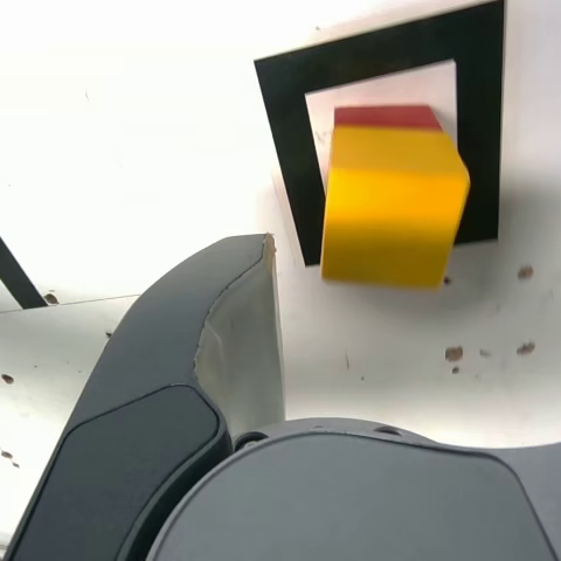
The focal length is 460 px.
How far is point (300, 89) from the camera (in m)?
0.20
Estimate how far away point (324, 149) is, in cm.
20.9
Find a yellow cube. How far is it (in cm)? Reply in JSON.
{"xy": [394, 205], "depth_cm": 13.2}
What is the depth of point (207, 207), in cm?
23.5
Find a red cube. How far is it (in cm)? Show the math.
Position in the image: (387, 117)
Opposite edges: (334, 114), (437, 117)
Span in pixels = sqrt((437 - 334)^2 + (117 - 114)^2) = 103 px
True span ≈ 4.2 cm
Depth = focal length * true span / span in pixels = 460 * 4.2 / 103 = 18.8 cm
